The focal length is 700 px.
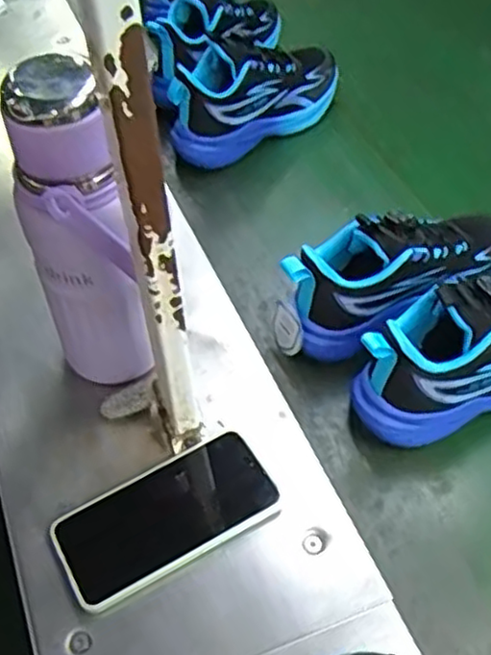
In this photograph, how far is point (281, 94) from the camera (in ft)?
2.668

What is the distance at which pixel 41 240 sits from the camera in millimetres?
468

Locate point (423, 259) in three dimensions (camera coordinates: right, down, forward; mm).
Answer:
(144, -55, 585)

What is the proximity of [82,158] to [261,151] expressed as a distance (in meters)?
0.438

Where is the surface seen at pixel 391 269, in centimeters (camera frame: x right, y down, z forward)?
(11.7, -4.6, 57.5)

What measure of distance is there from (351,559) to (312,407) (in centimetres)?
14.6

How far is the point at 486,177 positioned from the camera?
0.773 m

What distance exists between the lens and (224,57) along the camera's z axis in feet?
2.537

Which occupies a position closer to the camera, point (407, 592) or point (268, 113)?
point (407, 592)

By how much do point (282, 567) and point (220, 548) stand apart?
4.8 centimetres

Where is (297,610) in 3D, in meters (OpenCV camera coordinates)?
(0.035, 0.192, 0.468)

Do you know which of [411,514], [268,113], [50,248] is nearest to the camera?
[50,248]

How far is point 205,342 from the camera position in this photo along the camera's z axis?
2.010ft

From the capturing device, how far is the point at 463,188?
76.1cm

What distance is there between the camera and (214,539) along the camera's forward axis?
490 millimetres

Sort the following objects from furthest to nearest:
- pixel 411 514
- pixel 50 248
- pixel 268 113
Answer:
pixel 268 113 > pixel 411 514 > pixel 50 248

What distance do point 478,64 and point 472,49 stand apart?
45 mm

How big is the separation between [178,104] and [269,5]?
0.276 m

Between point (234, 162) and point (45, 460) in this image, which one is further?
point (234, 162)

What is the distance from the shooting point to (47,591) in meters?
0.479

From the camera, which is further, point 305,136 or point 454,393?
point 305,136

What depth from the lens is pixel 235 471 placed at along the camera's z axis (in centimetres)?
52.8

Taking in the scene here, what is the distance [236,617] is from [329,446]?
0.166 metres
